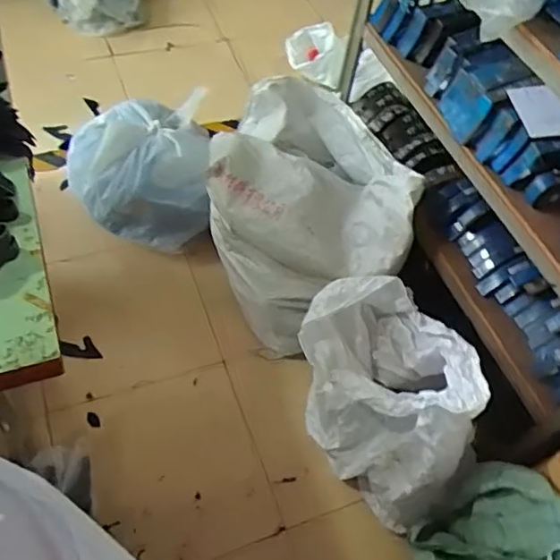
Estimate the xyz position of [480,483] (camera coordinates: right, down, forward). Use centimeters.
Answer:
(40.1, 40.6, 118.0)

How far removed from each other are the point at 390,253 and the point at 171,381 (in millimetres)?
683

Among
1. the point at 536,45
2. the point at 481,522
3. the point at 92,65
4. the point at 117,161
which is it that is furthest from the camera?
the point at 92,65

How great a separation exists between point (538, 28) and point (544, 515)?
0.86m

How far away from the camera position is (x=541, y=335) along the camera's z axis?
1.33 meters

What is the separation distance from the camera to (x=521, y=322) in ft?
4.55

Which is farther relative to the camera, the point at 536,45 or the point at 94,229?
the point at 94,229

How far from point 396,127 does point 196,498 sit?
1131 mm

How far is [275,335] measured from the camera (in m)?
1.65

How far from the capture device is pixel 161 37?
6.639 ft

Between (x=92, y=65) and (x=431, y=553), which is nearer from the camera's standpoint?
(x=431, y=553)

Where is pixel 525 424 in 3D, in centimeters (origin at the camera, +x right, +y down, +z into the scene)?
(56.2, 33.1, 135.5)

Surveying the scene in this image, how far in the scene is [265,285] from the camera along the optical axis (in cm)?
160.7

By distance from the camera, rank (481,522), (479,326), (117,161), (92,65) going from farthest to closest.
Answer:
(92,65)
(117,161)
(479,326)
(481,522)

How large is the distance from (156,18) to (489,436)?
68.56 inches

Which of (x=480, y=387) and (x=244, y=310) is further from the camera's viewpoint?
(x=244, y=310)

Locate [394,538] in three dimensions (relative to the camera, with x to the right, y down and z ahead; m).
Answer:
(0.289, 0.652, 1.489)

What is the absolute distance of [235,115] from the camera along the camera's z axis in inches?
82.94

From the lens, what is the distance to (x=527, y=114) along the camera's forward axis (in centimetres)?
117.1

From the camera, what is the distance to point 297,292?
5.108 feet

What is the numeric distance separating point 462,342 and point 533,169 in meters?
0.37

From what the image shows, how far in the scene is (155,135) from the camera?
1.63m

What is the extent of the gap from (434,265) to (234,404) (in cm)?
65.3
